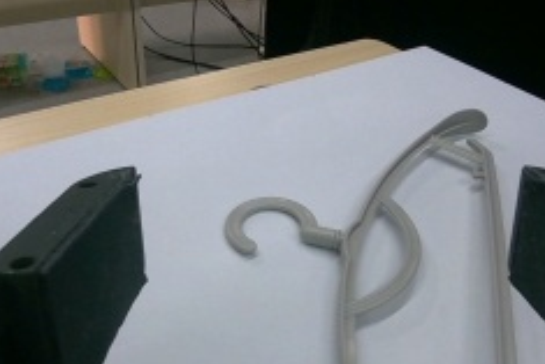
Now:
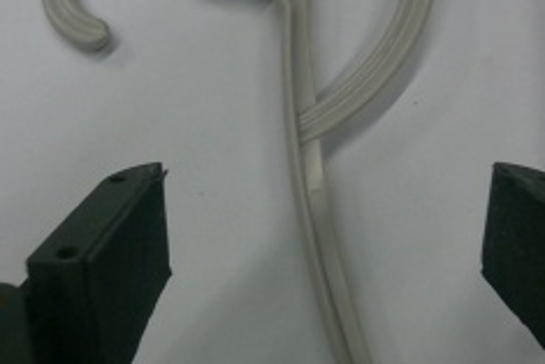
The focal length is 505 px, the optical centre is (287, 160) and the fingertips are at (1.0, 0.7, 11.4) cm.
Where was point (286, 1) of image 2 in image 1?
[347, 255]
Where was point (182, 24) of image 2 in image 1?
[291, 256]
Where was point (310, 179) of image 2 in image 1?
[349, 334]
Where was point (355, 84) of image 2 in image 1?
[376, 299]
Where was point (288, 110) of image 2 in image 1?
[341, 300]
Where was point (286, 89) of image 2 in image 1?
[341, 291]
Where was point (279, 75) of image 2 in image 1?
[337, 287]
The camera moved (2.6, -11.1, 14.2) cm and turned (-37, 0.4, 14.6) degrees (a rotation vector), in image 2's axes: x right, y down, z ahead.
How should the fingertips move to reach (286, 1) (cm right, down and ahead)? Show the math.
Same point in image 1: (347, 255)
Lens distortion: small
Without the rotation = (347, 255) rotated by (37, -0.4, -14.6) degrees = (328, -107)
Parallax in y = -107 − 1 = -108 px
Pixels from centre = -107 − 160 = -267 px
Depth = (focal length × move down − pixels from centre × move ahead) / parallax = (505 × (-11.1) − (-267) × 14.2) / (-108) = (-5605.5 − (-3791.4)) / (-108) = -1814.1 / (-108) = 16.8 cm
Right of the camera = (x − centre x) × depth / focal length = (286 − 287) × 16.8 / 505 = 0.0 cm
Down from the camera = (y − centre y) × depth / focal length = (1 − 160) × 16.8 / 505 = -5.3 cm
From the fingertips = (right, down, depth) − fingertips = (0.0, -5.3, 16.8) − (1.0, 0.7, 11.4) = (-1.0, -6.0, 5.4) cm
Between the fingers? no
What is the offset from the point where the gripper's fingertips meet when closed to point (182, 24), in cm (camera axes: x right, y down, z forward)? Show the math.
Same point in image 1: (291, 256)
Lens distortion: small
Without the rotation = (291, 256) rotated by (37, -0.4, -14.6) degrees = (268, -89)
Parallax in y = -89 − 24 = -113 px
Pixels from centre = -89 − 160 = -249 px
Depth = (focal length × move down − pixels from centre × move ahead) / parallax = (505 × (-11.1) − (-249) × 14.2) / (-113) = (-5605.5 − (-3535.8)) / (-113) = -2069.7 / (-113) = 18.3 cm
Right of the camera = (x − centre x) × depth / focal length = (182 − 287) × 18.3 / 505 = -3.8 cm
Down from the camera = (y − centre y) × depth / focal length = (24 − 160) × 18.3 / 505 = -4.9 cm
From the fingertips = (right, down, depth) − fingertips = (-3.8, -4.9, 18.3) − (1.0, 0.7, 11.4) = (-4.8, -5.6, 6.9) cm
Between the fingers? no
